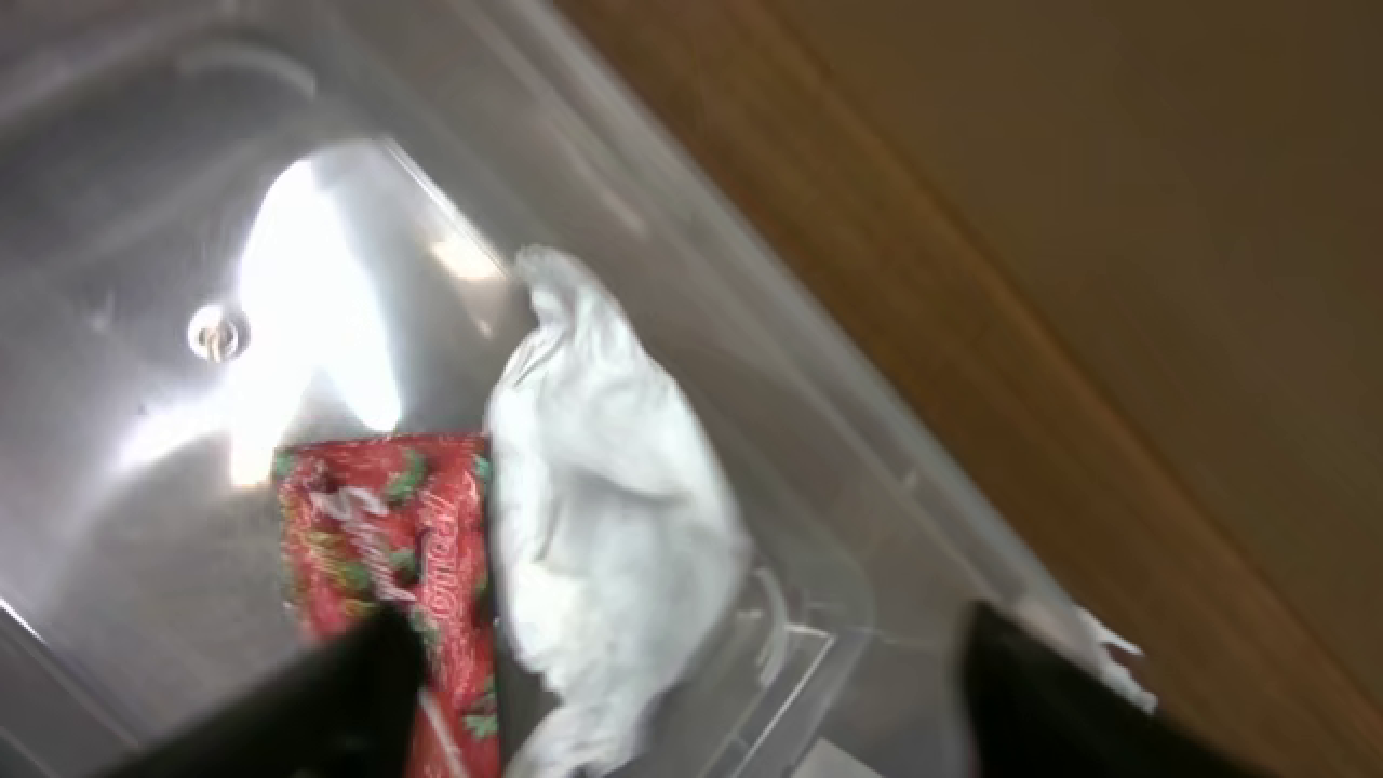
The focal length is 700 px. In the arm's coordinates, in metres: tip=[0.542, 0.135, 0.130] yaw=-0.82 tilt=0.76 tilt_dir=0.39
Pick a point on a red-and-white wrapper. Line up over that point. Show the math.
Red-and-white wrapper: at (387, 567)
Where the gripper would land: (562, 599)
Error right in the image ≈ -0.047 m
Error up in the image ≈ 0.008 m
Image right, in the arm's axes = (cos(yaw), sin(yaw)) = (cos(-0.82), sin(-0.82)) = (0.682, -0.731)
Image up, in the arm's axes = (-sin(yaw), cos(yaw)) = (0.731, 0.682)
Move = error right × image right + error up × image up = -0.047 × (0.682, -0.731) + 0.008 × (0.731, 0.682) = (-0.026, 0.040) m
Goal = tip + move = (0.542, 0.135) + (-0.026, 0.040) = (0.516, 0.175) m
Length of the move = √((-0.026)² + 0.040²) = 0.048 m
Lined up to begin with (within 0.02 m)? 0.048 ≥ 0.02, so no
